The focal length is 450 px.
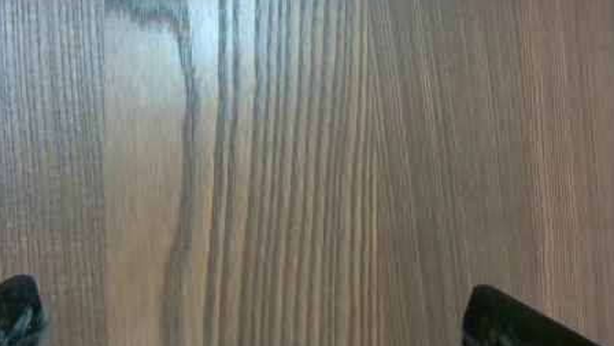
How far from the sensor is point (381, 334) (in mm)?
268

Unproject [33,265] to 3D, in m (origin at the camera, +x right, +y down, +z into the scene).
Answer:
(-0.129, 0.044, 0.199)

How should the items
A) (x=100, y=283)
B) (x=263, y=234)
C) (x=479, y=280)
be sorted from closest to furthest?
(x=100, y=283), (x=263, y=234), (x=479, y=280)

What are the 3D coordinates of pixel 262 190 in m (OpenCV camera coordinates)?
(-0.025, 0.009, 0.243)

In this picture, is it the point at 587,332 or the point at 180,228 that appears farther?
the point at 587,332

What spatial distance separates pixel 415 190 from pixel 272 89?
108 millimetres

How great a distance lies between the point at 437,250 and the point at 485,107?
0.099 m

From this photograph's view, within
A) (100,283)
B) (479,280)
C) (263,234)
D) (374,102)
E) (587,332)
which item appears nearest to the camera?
(100,283)

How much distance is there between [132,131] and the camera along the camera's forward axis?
0.218 metres

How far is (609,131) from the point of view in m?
0.345

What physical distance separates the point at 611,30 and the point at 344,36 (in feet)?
0.734

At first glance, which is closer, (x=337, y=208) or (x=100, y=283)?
(x=100, y=283)

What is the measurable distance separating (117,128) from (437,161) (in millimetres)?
191

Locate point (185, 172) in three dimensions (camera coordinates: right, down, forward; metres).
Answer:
(-0.064, 0.000, 0.228)

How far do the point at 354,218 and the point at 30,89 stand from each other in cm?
18.5

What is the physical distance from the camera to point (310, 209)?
254mm

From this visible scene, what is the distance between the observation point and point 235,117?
0.782 feet

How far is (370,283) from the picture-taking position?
26.7cm

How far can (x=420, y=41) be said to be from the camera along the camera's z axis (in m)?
0.285

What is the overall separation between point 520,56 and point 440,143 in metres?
0.091

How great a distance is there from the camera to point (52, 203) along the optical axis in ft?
0.666

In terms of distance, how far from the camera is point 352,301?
0.860ft

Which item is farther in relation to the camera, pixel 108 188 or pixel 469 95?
pixel 469 95
